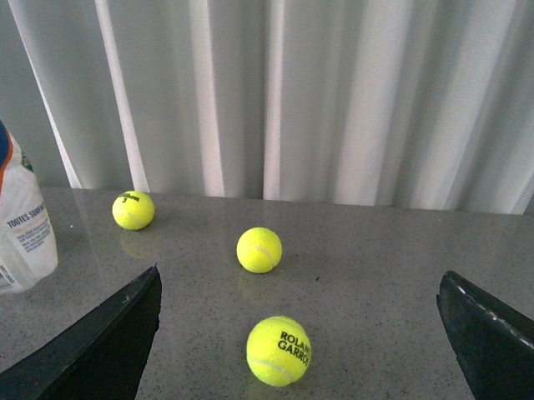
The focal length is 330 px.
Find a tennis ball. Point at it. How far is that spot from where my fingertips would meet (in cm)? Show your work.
Where the fingertips would meet: at (293, 278), depth ~ 10.0 cm
Tennis ball: at (279, 347), depth ~ 32.8 cm
Forward = object depth - fingertip depth = 32.8 - 10.0 = 22.8 cm
Right of the fingertips ~ 0.4 cm
Down from the fingertips ~ 12.0 cm
Straight-line distance = sqrt(forward**2 + right**2 + down**2) = sqrt(22.8**2 + 0.4**2 + 12.0**2) = 25.8 cm
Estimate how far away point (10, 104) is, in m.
0.635
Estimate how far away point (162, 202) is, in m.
0.682
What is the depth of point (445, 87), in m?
0.584
